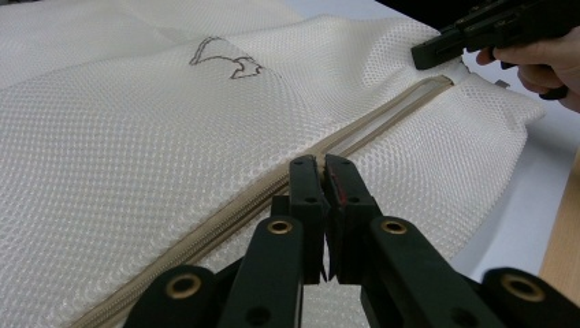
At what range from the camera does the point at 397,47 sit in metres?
0.278

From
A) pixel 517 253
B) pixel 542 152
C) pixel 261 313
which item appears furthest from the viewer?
pixel 542 152

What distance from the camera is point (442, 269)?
58 mm

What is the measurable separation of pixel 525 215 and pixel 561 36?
14.4cm

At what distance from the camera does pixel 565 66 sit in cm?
21.5

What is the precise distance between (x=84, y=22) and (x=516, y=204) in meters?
0.466

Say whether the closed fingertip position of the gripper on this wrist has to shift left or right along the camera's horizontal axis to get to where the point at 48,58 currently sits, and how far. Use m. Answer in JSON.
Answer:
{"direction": "left", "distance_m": 0.235}

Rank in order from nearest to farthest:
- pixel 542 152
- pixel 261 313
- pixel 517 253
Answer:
pixel 261 313 → pixel 517 253 → pixel 542 152

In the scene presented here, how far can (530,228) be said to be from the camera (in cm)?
24.8

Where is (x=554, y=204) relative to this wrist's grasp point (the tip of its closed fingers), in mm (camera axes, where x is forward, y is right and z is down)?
(158, 234, 30)

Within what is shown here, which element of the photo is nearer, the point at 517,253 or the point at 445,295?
the point at 445,295

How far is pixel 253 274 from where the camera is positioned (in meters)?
0.059

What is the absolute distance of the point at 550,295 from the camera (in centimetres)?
5.6

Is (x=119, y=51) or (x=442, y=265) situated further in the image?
(x=119, y=51)

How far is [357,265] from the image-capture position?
0.261 feet

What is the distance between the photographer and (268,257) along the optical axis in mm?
64

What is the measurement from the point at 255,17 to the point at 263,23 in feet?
0.063

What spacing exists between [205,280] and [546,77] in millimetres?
295

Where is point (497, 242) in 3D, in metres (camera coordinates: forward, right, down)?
(0.232, 0.163, 0.062)

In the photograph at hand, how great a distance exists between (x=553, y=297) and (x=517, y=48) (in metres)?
0.236

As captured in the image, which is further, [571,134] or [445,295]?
[571,134]

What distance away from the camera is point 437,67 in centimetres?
26.8

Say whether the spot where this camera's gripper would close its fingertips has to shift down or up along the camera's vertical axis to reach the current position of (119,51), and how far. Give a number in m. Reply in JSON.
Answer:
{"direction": "up", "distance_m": 0.122}

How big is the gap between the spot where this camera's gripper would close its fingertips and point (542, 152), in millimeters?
334

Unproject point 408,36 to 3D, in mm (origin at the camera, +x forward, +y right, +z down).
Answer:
(276, 110, -120)

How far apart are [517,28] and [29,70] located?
400mm

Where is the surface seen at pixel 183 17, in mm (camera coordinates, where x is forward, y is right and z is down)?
(356, -128, -178)
